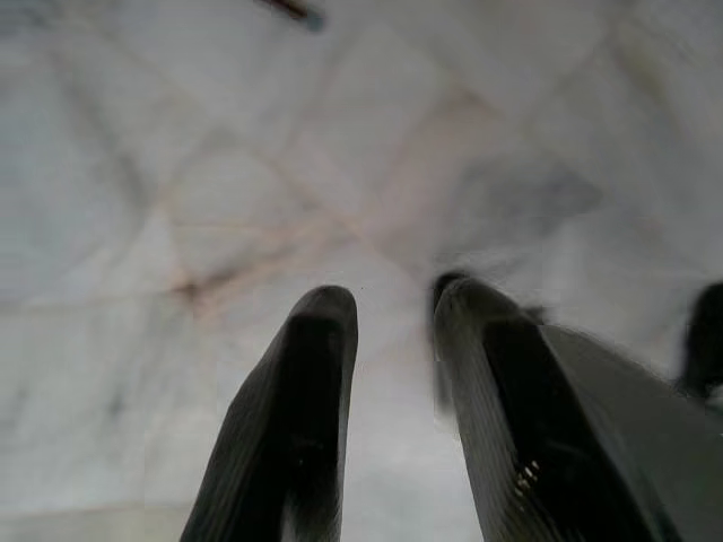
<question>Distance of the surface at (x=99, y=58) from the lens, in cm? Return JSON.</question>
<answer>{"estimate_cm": 81.5}</answer>
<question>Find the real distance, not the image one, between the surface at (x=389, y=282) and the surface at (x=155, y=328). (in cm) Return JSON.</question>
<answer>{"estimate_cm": 37.0}</answer>
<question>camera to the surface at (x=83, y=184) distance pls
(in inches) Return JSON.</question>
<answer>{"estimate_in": 31.5}</answer>
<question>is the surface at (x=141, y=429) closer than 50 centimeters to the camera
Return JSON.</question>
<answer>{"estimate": false}</answer>
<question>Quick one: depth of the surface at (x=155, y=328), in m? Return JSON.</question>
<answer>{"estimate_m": 0.710}</answer>
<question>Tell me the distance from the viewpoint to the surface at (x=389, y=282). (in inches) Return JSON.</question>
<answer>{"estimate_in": 25.6}</answer>
